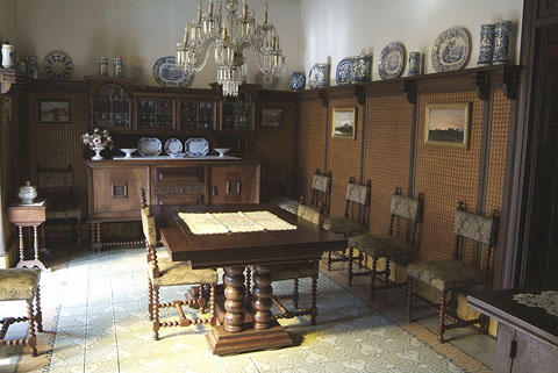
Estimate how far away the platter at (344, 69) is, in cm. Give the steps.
Endpoints: (345, 57), (343, 84)
Actual size ≈ 30.9 cm
Size in the image = sqrt((345 - 343)^2 + (84 - 57)^2) = 27 px
Focal length ≈ 470 px
Depth = focal length * actual size / size in the image = 470 * 30.9 / 27 = 537.9 cm
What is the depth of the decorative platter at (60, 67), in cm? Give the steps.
Endpoints: (42, 65), (73, 65)
Actual size ≈ 37.2 cm
Size in the image = 73 - 42 = 31 px
Depth = focal length * actual size / size in the image = 470 * 37.2 / 31 = 564.0 cm
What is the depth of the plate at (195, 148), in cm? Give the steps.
Endpoints: (184, 147), (209, 147)
Actual size ≈ 32.6 cm
Size in the image = 209 - 184 = 25 px
Depth = focal length * actual size / size in the image = 470 * 32.6 / 25 = 612.9 cm
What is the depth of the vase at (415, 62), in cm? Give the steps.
Endpoints: (415, 51), (414, 75)
Actual size ≈ 22.0 cm
Size in the image = sqrt((415 - 414)^2 + (75 - 51)^2) = 24 px
Depth = focal length * actual size / size in the image = 470 * 22.0 / 24 = 430.8 cm
